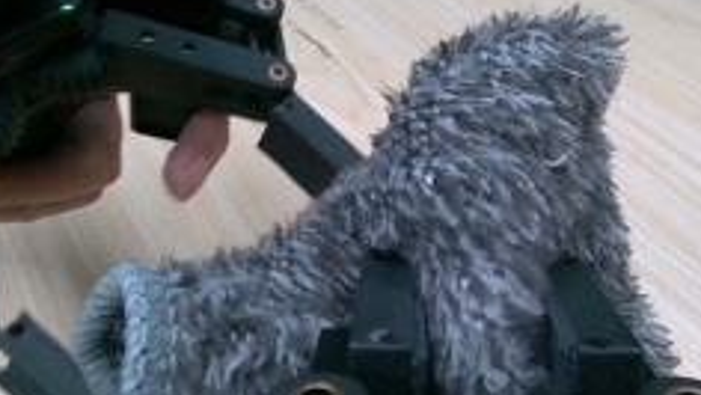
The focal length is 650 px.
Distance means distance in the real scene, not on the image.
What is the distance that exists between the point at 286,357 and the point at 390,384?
26mm

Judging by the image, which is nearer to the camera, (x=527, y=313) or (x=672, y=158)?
(x=527, y=313)

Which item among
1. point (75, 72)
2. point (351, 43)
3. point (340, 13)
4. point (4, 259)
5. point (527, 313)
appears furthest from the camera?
point (340, 13)

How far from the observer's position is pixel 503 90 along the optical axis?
90mm

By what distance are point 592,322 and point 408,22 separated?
411mm

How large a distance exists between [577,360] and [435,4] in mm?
442

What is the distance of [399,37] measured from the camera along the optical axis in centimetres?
44.5

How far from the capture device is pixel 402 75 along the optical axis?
1.345ft

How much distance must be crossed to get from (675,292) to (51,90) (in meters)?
0.249

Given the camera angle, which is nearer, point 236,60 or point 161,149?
point 236,60

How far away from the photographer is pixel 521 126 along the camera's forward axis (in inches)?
3.51

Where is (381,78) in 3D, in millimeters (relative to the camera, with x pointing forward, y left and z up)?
(407, -20, 73)

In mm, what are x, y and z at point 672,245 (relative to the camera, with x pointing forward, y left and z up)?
(292, -152, -22)

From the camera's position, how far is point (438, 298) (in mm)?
84

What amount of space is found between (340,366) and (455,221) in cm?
2.5

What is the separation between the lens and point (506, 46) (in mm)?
92

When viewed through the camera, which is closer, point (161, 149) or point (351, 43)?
point (161, 149)

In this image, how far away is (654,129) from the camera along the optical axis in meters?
0.358

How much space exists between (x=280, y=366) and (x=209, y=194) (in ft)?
0.822

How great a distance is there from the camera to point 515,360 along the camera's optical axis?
0.079 meters

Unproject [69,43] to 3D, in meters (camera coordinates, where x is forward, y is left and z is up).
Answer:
(0.172, 0.070, 0.039)

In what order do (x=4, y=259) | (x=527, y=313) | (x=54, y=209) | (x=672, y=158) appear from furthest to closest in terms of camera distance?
(x=672, y=158)
(x=4, y=259)
(x=54, y=209)
(x=527, y=313)

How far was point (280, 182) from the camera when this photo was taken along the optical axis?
0.338 metres
